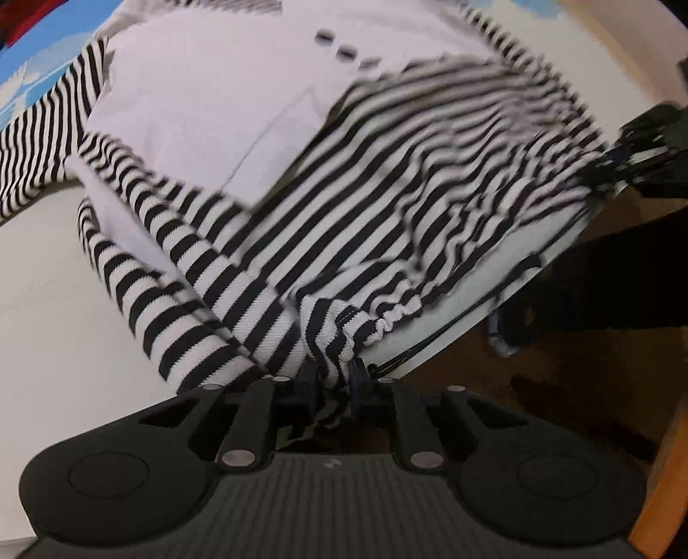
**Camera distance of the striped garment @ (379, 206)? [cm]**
20.7 cm, roughly.

